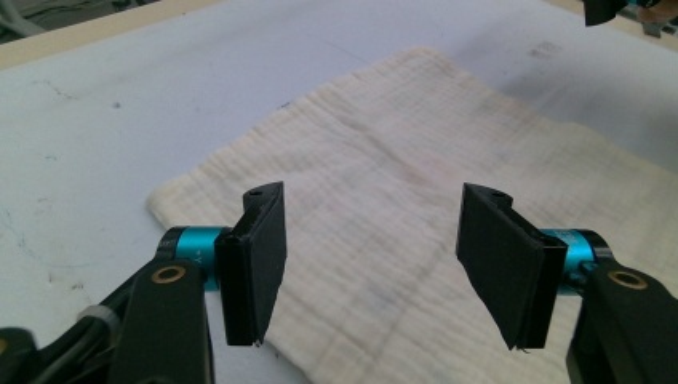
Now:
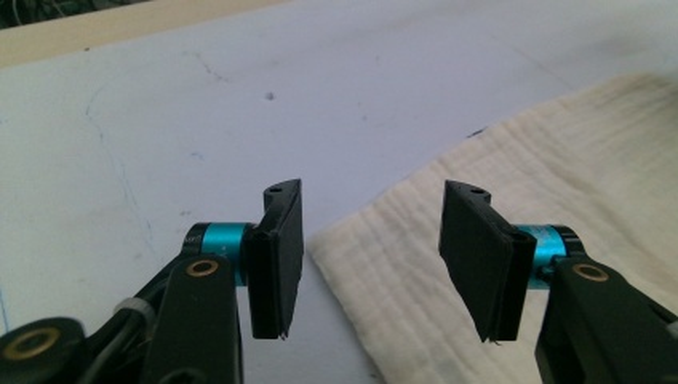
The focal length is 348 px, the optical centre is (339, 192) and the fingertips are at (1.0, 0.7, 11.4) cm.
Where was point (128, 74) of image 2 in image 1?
out of view
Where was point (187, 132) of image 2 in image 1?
[41, 142]
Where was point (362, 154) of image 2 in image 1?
[191, 134]
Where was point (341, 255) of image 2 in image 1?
[170, 202]
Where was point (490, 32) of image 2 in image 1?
[305, 31]
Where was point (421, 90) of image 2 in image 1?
[243, 81]
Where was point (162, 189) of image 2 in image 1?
[20, 187]
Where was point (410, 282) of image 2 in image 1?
[228, 213]
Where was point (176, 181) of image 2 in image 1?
[33, 179]
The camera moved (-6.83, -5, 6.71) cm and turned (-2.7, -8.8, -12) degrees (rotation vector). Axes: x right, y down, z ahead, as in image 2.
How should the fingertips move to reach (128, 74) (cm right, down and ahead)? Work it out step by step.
Match in image 1: out of view, so can't triangulate
Depth ≈ 21.2 cm
Right of the camera = (x - centre x) · depth / focal length = (128 - 339) · 21.2 / 348 = -12.9 cm
Down from the camera = (y - centre y) · depth / focal length = (74 - 192) · 21.2 / 348 = -7.2 cm
Offset = (right, down, depth) - fingertips = (-12.9, -7.2, 21.2) - (1.0, 0.7, 11.4) = (-13.9, -7.9, 9.8) cm
Between the fingers? no
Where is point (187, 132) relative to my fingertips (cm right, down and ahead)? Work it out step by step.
Match in image 1: (41, 142)
Lens distortion: small
With the camera's turn undone = (41, 142) rotated by (2.7, 8.8, 12) degrees = (137, 81)
Disparity in y = 81 - 132 = -51 px
Pixels from centre = 81 - 192 = -111 px
Depth = (focal length · move down - pixels from centre · move ahead) / disparity = (348 · (-5) - (-111) · 6.71) / (-51) = (-1740 - (-744.81)) / (-51) = -995.19 / (-51) = 19.5 cm
Right of the camera = (x - centre x) · depth / focal length = (187 - 339) · 19.5 / 348 = -8.5 cm
Down from the camera = (y - centre y) · depth / focal length = (132 - 192) · 19.5 / 348 = -3.4 cm
Offset = (right, down, depth) - fingertips = (-8.5, -3.4, 19.5) - (1.0, 0.7, 11.4) = (-9.5, -4.1, 8.1) cm
Between the fingers? no
